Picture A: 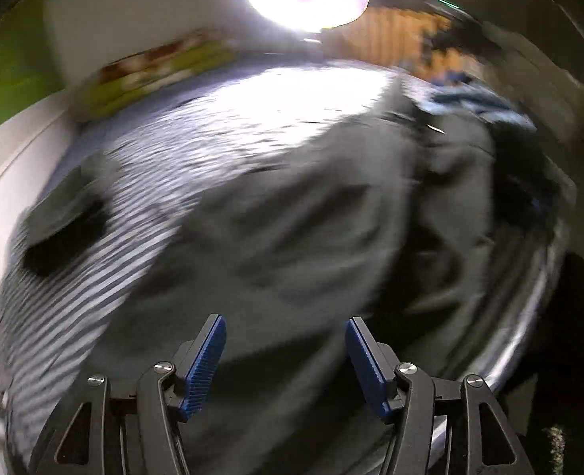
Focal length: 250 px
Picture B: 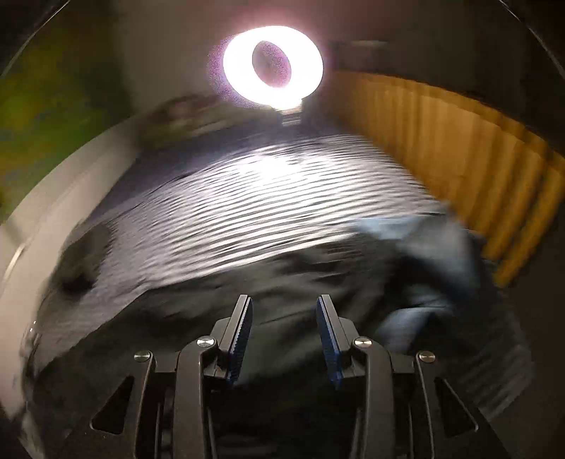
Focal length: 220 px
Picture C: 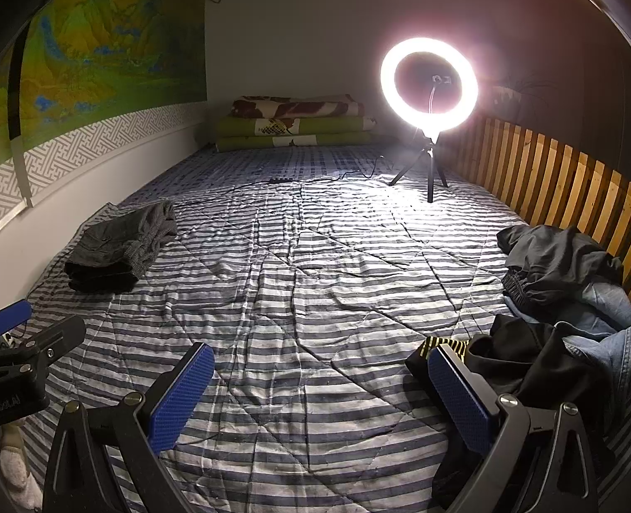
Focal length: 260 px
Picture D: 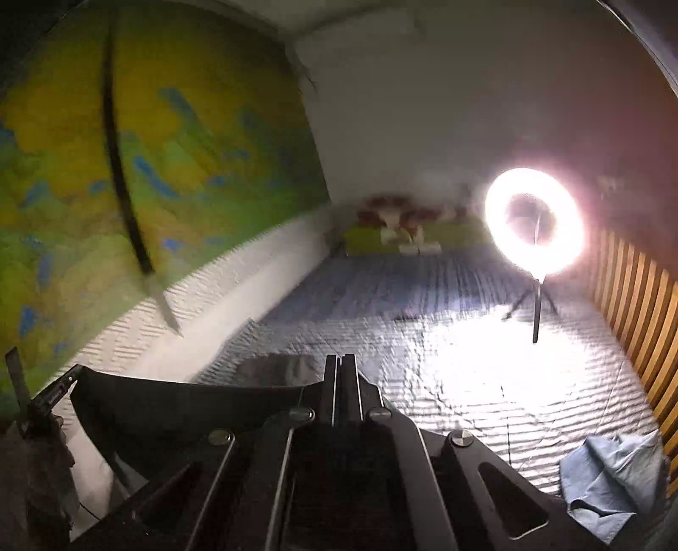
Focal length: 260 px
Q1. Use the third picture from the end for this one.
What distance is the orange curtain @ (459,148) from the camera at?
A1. 0.313 m

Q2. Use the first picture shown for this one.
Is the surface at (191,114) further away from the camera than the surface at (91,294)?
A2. Yep

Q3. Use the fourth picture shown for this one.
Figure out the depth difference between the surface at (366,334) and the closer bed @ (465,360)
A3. 0.248 m

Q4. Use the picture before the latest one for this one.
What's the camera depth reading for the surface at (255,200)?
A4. 0.651 m

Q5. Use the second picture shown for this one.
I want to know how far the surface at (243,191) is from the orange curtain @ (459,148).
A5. 0.545 m

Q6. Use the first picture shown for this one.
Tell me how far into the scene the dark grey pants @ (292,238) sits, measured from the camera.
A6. 0.248 m

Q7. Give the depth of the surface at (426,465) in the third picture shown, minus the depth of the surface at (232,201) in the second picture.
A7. -0.388 m

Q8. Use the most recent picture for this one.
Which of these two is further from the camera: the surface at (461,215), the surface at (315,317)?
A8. The surface at (461,215)

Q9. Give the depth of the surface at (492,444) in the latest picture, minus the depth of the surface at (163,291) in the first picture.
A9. 0.140 m

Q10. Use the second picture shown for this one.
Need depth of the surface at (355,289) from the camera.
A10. 0.293 m

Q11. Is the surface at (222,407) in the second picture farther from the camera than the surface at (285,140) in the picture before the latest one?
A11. Nope

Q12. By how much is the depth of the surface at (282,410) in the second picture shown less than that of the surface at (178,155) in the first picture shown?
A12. 0.189 m

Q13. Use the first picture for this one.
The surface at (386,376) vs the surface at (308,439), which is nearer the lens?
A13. The surface at (386,376)

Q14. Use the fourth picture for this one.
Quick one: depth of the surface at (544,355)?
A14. 0.487 m

